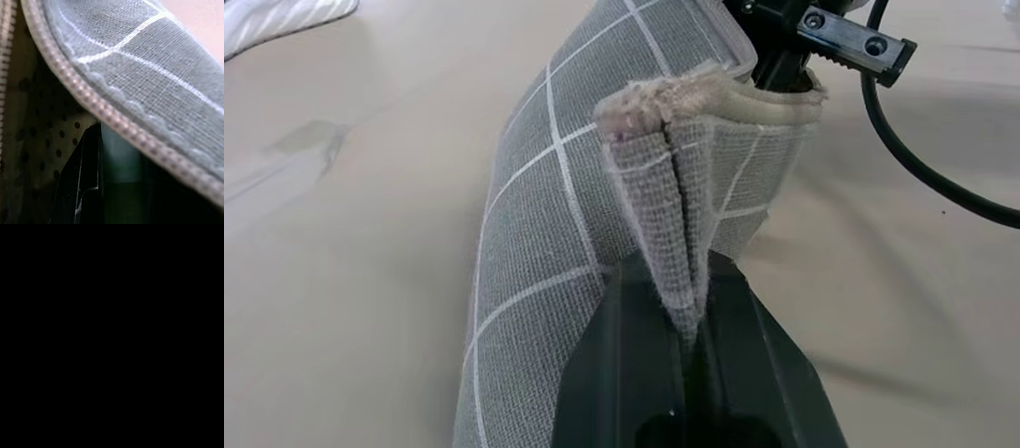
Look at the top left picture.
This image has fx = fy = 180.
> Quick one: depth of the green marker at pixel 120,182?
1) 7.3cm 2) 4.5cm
1
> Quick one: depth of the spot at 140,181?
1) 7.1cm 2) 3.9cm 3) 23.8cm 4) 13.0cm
1
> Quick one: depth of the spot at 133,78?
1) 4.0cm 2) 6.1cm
2
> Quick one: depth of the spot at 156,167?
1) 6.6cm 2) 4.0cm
1
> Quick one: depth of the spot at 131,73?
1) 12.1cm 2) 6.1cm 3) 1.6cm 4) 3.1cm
2
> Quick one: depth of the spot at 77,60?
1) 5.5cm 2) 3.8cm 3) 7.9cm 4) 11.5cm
1
